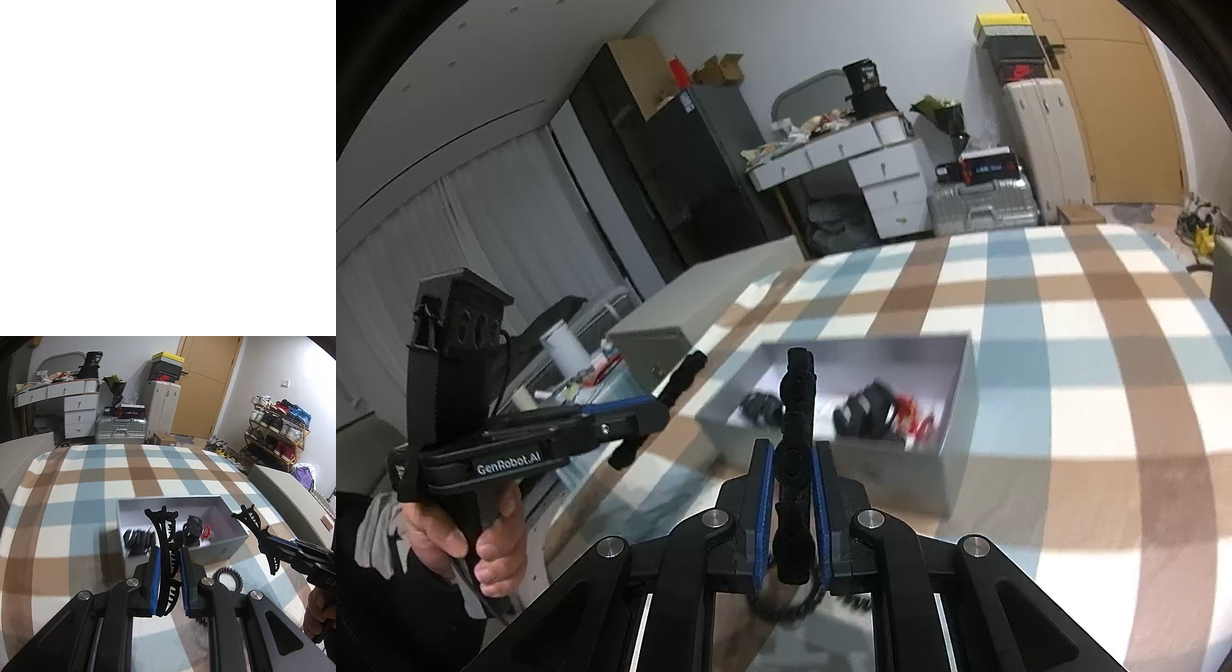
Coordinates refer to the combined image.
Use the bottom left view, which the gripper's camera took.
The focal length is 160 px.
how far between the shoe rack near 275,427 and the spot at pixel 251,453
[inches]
It's about 18.3 inches.
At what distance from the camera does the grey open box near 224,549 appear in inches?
That's 8.3 inches.
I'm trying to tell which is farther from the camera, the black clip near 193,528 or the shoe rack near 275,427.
The shoe rack is further away.
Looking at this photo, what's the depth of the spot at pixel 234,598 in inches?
The spot at pixel 234,598 sits about 2.6 inches away.
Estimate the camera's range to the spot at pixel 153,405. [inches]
It's 54.2 inches away.
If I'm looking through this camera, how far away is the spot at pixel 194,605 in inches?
It's about 2.5 inches away.
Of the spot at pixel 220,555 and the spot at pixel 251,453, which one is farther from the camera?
The spot at pixel 251,453, I'd say.
